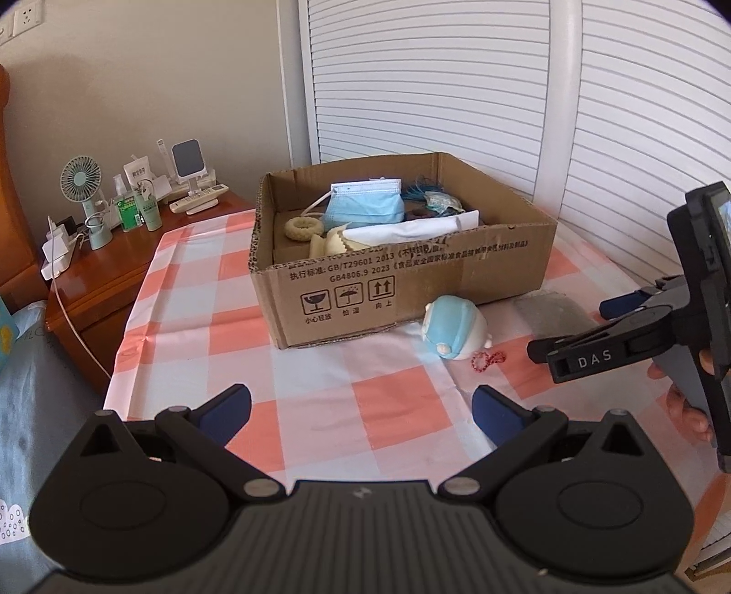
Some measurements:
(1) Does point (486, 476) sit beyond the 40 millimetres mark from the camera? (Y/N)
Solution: Y.
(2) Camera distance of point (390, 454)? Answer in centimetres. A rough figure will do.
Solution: ~20 centimetres.
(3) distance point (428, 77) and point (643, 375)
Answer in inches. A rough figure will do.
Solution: ~25 inches.
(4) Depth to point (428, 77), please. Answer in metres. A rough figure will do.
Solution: ~0.56 metres.
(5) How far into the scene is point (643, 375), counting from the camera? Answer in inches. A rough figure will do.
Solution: ~8 inches.
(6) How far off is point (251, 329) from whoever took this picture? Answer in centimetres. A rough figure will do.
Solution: ~29 centimetres.
